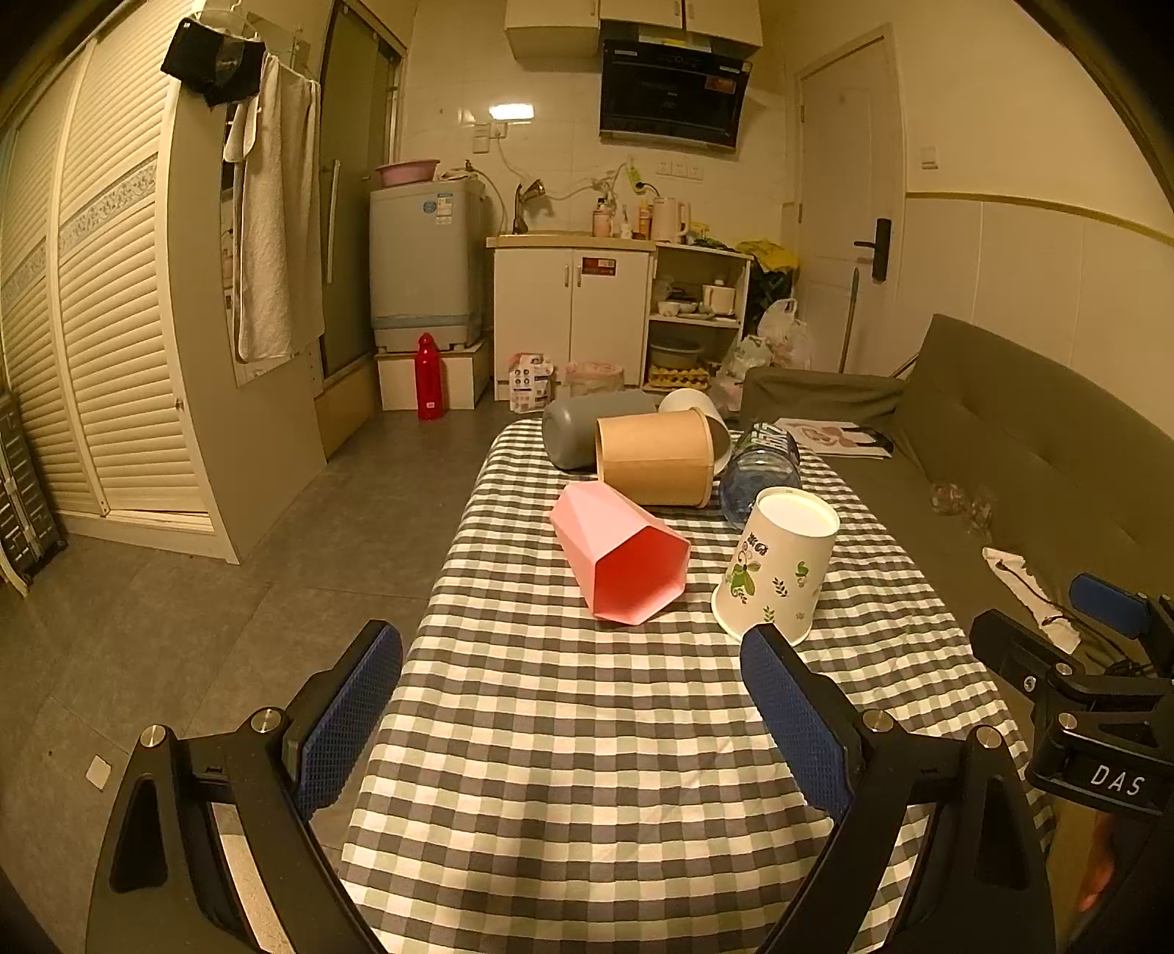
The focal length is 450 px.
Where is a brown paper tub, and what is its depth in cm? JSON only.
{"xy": [658, 459], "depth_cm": 34.4}
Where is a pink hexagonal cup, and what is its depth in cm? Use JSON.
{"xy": [629, 564], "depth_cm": 25.0}
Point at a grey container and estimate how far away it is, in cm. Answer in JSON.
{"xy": [569, 422], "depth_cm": 41.1}
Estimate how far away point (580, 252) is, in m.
1.789
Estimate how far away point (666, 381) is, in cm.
211.8
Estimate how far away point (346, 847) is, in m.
0.133
